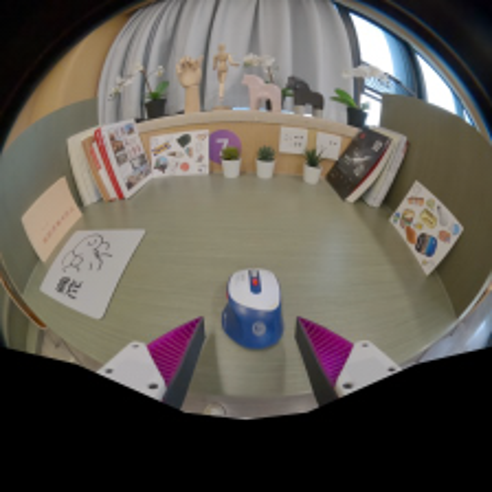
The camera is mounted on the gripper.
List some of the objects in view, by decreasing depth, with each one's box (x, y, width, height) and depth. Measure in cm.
sticker sheet: [149, 130, 60, 48]; 54.9 cm
small potted succulent: [257, 145, 18, 33]; 52.4 cm
small potted succulent: [222, 147, 20, 31]; 52.4 cm
small potted succulent: [303, 149, 20, 36]; 52.3 cm
pink horse figurine: [242, 75, 39, 37]; 48.7 cm
small potted succulent: [329, 88, 40, 39]; 46.1 cm
book: [362, 127, 47, 79]; 45.3 cm
book: [94, 121, 58, 79]; 43.9 cm
book: [325, 130, 66, 72]; 43.0 cm
blue and white mouse: [222, 268, 61, 81]; 19.2 cm

